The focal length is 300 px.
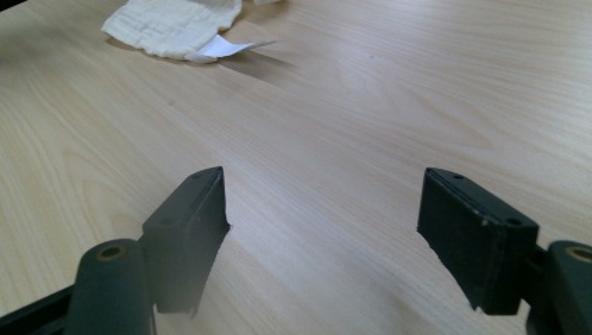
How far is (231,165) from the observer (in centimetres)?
18.9

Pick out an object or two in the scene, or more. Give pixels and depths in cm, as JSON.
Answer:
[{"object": "white tag", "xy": [224, 48], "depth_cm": 27.4}, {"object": "crumpled cream cloth", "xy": [175, 24], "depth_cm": 32.0}]

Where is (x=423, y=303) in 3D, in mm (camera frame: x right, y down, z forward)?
(54, 57, 127)

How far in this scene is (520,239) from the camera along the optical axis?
66 millimetres

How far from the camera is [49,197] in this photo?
0.20 m

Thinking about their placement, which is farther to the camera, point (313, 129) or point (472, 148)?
point (313, 129)

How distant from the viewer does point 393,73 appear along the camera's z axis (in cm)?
22.1

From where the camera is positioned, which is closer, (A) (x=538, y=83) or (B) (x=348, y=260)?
(B) (x=348, y=260)

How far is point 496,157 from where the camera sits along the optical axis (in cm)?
16.5

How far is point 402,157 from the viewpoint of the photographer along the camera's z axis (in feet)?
0.57

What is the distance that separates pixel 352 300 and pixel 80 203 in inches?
6.78

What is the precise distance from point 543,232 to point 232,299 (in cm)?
14.6

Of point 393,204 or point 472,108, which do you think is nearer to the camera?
point 393,204

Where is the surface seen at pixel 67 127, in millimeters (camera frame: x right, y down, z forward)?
(-179, -32, 237)

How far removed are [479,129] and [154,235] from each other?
0.18m

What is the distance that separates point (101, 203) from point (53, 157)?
71 mm

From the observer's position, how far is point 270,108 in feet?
0.71

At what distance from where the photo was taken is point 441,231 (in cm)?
8.7
